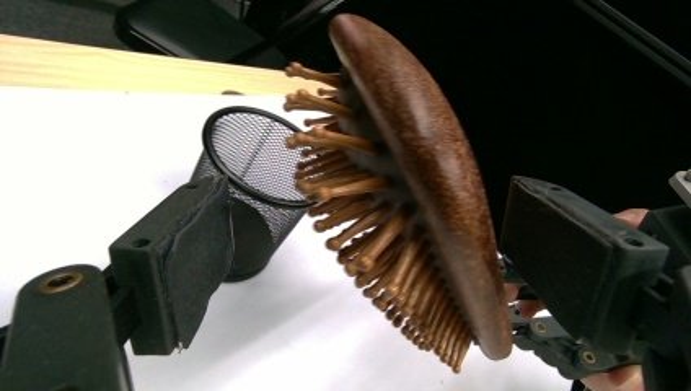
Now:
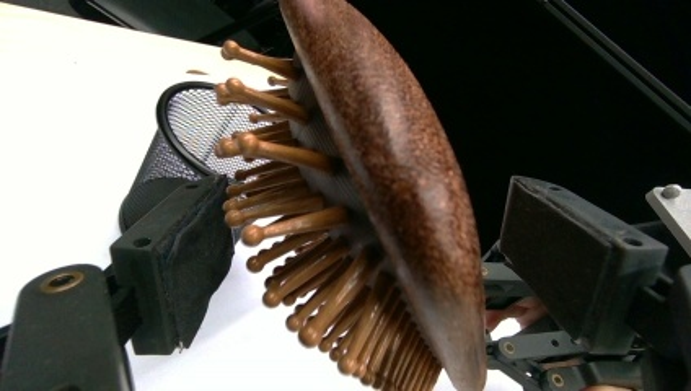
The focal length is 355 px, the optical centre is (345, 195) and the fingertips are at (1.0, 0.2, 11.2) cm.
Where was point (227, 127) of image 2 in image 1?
[263, 146]
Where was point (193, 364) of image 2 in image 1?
[229, 366]
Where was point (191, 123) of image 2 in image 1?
[231, 144]
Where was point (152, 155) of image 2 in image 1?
[197, 174]
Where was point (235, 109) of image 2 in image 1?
[270, 129]
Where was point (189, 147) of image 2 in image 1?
[230, 165]
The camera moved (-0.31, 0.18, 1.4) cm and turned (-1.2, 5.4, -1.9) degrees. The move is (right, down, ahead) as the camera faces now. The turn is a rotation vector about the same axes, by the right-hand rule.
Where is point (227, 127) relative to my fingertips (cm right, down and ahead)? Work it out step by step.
Match in image 1: (263, 146)
Lens distortion: small
Without the rotation = (263, 146) rotated by (1.2, -5.4, 1.9) degrees = (228, 134)
Parallax in y = 134 - 127 = 7 px, too small to triangulate
Depth ~ 25.3 cm
Right of the camera = (x - centre x) * depth / focal length = (227 - 345) * 25.3 / 355 = -8.4 cm
Down from the camera = (y - centre y) * depth / focal length = (127 - 195) * 25.3 / 355 = -4.8 cm
Offset = (right, down, depth) - fingertips = (-8.4, -4.8, 25.3) - (1.0, 0.2, 11.2) = (-9.4, -5.0, 14.1) cm
Between the fingers? no
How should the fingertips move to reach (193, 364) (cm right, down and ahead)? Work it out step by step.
Match in image 1: (229, 366)
Lens distortion: small
Without the rotation = (229, 366) rotated by (1.2, -5.4, 1.9) degrees = (186, 358)
Parallax in x = 186 - 193 = -7 px, too small to triangulate
Depth ~ 21.3 cm
Right of the camera = (x - centre x) * depth / focal length = (193 - 345) * 21.3 / 355 = -9.1 cm
Down from the camera = (y - centre y) * depth / focal length = (364 - 195) * 21.3 / 355 = 10.1 cm
Offset = (right, down, depth) - fingertips = (-9.1, 10.1, 21.3) - (1.0, 0.2, 11.2) = (-10.1, 9.9, 10.1) cm
Between the fingers? no
